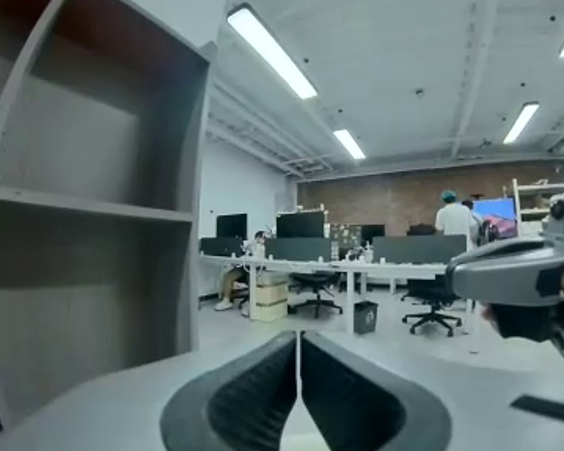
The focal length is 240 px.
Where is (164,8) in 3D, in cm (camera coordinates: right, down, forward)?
(-27.6, -48.9, 38.8)

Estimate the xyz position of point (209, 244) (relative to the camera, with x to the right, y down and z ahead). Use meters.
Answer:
(-1.042, 0.277, 3.347)

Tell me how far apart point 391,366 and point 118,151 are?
45.0 centimetres

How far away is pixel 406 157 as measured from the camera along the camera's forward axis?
14.203 ft

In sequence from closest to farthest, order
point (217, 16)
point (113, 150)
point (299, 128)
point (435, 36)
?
point (113, 150), point (217, 16), point (435, 36), point (299, 128)

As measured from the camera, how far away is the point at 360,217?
488.3cm

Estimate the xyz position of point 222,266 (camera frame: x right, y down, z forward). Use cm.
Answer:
(-101.9, 70.2, 397.3)

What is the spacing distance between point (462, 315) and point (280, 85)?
3560 mm

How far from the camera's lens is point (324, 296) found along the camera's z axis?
12.647 ft

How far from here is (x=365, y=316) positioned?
233.8 centimetres

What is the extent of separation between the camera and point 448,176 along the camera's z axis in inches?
159.22

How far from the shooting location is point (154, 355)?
1.218 ft

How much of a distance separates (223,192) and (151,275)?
3.87 meters

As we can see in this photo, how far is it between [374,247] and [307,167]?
10.918ft

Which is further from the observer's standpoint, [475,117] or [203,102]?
[475,117]

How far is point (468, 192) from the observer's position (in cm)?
381.9

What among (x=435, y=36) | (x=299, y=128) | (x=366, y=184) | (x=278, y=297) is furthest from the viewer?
(x=366, y=184)

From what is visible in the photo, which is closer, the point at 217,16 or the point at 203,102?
the point at 203,102

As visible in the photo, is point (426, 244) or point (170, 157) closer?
point (170, 157)

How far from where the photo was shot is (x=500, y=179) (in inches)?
137.73

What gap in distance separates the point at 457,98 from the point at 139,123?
3675 mm

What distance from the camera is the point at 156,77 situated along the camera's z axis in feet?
1.23

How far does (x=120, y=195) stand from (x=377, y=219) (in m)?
4.90
